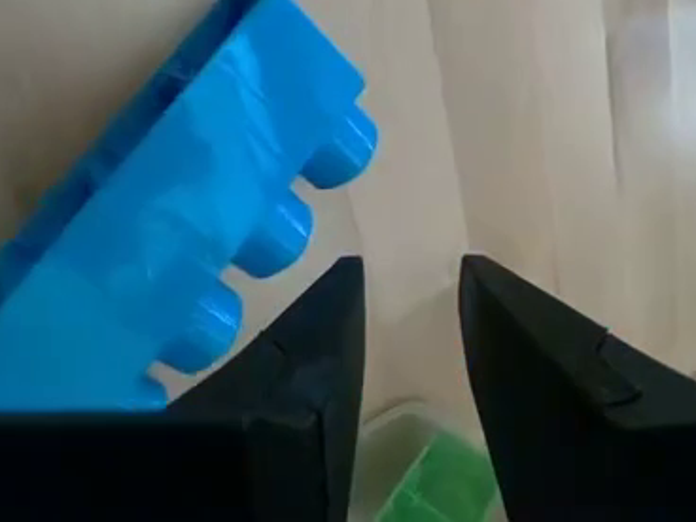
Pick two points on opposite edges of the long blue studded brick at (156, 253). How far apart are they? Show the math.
Real size ≈ 6.0 cm
Edge pixels: (68, 178), (239, 323)
Apparent size = √((239 - 68)² + (323 - 178)²) = 224 px
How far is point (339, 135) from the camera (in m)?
0.176
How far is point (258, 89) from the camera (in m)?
0.158
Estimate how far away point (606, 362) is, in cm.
6.6
